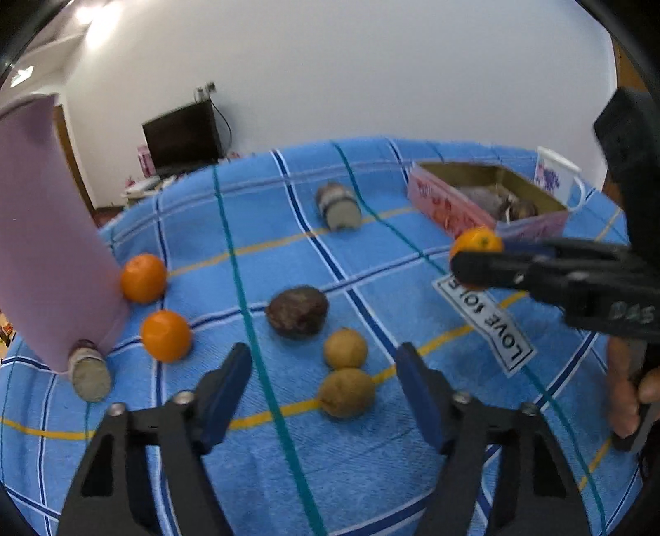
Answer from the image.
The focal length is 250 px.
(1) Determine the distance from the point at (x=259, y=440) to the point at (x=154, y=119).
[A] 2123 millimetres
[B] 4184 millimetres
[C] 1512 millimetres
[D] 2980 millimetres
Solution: [A]
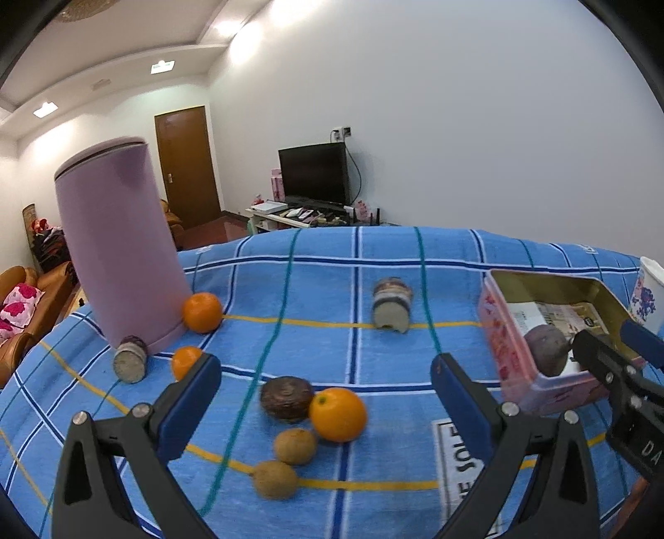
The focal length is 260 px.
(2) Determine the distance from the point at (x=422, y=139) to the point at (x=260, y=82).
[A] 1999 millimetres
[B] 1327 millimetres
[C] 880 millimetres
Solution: [A]
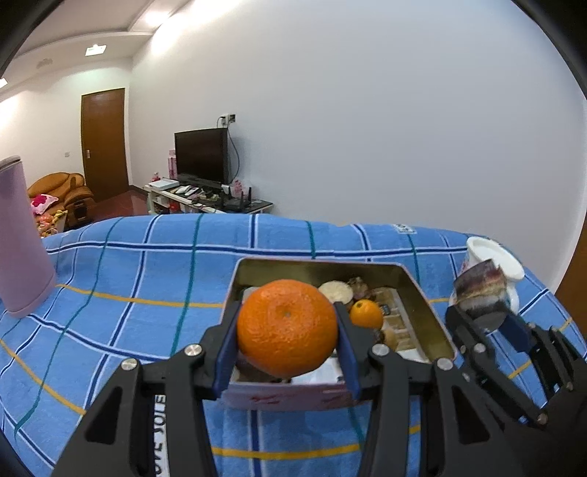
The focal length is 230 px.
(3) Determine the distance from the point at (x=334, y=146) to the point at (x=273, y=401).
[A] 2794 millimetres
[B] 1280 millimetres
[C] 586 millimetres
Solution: [B]
